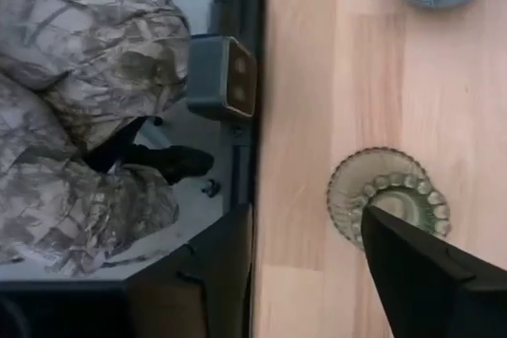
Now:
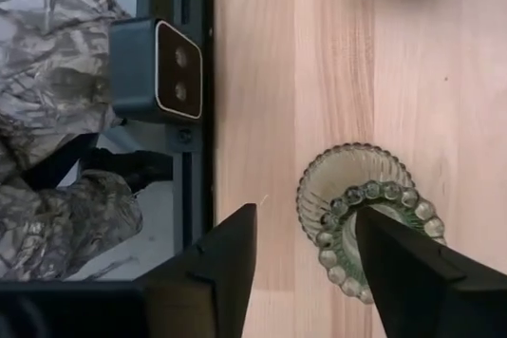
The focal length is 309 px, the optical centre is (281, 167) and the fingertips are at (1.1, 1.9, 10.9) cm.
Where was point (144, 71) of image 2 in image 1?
[215, 76]
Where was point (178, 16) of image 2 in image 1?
[237, 27]
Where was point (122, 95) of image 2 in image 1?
[196, 94]
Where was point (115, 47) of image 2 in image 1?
[194, 56]
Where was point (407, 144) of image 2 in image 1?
[429, 150]
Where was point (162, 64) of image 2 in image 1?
[230, 71]
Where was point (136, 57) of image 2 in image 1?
[209, 65]
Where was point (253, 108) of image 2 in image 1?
[296, 111]
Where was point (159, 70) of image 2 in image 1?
[228, 77]
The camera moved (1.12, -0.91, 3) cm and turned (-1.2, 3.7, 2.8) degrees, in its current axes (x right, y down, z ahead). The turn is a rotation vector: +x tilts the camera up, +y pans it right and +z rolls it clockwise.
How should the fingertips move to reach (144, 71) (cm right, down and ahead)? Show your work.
In image 1: (215, 76)
Lens distortion: small
With the camera's turn undone = (215, 76) rotated by (1.2, -3.7, -2.8) degrees = (189, 71)
Shift in x = 189 - 144 = 45 px
Pixels from centre = 189 - 281 = -92 px
Depth = (focal length × move right - pixels from centre × move ahead) / shift = (309 × 1.12 - (-92) × 3) / 45 = (346.08 - (-276)) / 45 = 622.08 / 45 = 13.8 cm
Right of the camera = (x - centre x) × depth / focal length = (144 - 281) × 13.8 / 309 = -6.1 cm
Down from the camera = (y - centre y) × depth / focal length = (71 - 167) × 13.8 / 309 = -4.3 cm
From the fingertips = (right, down, depth) - fingertips = (-6.1, -4.3, 13.8) - (1.1, 1.9, 10.9) = (-7.2, -6.2, 2.9) cm
Between the fingers? no
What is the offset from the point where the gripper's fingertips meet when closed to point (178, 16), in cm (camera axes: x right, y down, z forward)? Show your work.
In image 1: (237, 27)
Lens distortion: small
With the camera's turn undone = (237, 27) rotated by (1.2, -3.7, -2.8) degrees = (209, 20)
Shift in x = 209 - 178 = 31 px
Pixels from centre = 209 - 281 = -72 px
Depth = (focal length × move right - pixels from centre × move ahead) / shift = (309 × 1.12 - (-72) × 3) / 31 = (346.08 - (-216)) / 31 = 562.08 / 31 = 18.1 cm
Right of the camera = (x - centre x) × depth / focal length = (178 - 281) × 18.1 / 309 = -6.0 cm
Down from the camera = (y - centre y) × depth / focal length = (16 - 167) × 18.1 / 309 = -8.8 cm
From the fingertips = (right, down, depth) - fingertips = (-6.0, -8.8, 18.1) - (1.1, 1.9, 10.9) = (-7.1, -10.7, 7.2) cm
Between the fingers? no
